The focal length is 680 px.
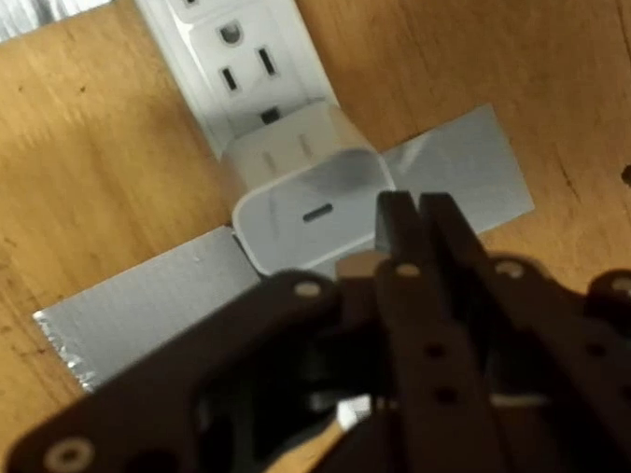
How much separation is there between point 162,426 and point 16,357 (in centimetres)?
19.9

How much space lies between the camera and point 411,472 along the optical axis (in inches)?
2.97

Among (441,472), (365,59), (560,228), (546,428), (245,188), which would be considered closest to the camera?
(441,472)

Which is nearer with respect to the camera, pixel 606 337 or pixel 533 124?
pixel 606 337

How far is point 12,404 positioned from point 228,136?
0.14 meters

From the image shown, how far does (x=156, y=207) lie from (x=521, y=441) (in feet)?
0.59

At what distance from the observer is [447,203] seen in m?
0.17

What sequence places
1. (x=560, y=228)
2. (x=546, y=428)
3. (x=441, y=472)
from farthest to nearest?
(x=560, y=228)
(x=546, y=428)
(x=441, y=472)

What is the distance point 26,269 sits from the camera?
0.25m

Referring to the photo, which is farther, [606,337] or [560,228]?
[560,228]

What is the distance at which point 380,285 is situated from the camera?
12.5cm

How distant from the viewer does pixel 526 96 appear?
25.0cm

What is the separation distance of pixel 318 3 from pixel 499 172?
9.2 centimetres

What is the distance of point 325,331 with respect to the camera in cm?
11.8

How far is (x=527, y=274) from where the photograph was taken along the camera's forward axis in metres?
0.13

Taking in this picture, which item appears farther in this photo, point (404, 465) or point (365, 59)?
point (365, 59)

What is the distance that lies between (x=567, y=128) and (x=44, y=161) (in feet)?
0.62

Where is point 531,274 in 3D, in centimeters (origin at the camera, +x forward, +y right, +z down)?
(13.3, 4.2, 0.7)

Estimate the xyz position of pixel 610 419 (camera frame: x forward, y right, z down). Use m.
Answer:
(0.088, 0.037, 0.023)

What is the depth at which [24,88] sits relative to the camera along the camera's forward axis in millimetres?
228

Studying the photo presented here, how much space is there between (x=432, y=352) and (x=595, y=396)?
2.2 centimetres

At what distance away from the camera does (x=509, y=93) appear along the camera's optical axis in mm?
249

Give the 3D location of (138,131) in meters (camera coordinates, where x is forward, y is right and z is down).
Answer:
(0.238, -0.062, -0.037)
